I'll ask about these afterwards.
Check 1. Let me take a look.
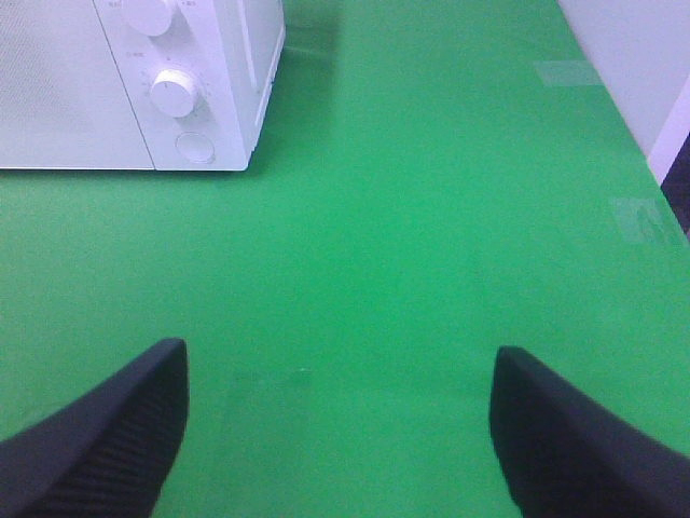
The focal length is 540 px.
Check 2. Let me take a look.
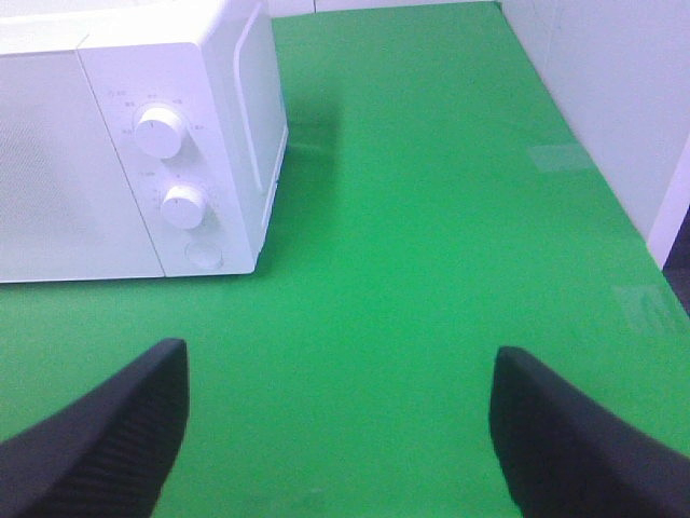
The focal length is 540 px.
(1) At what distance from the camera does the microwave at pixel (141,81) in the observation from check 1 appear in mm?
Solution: 451 millimetres.
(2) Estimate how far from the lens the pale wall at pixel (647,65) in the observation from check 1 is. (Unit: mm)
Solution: 562 millimetres.
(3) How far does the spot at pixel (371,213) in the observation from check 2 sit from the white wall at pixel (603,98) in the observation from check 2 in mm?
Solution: 308 millimetres.
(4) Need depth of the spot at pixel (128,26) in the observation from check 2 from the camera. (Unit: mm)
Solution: 420 millimetres.
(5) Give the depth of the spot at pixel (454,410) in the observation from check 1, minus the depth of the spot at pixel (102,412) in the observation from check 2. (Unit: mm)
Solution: 295 millimetres.
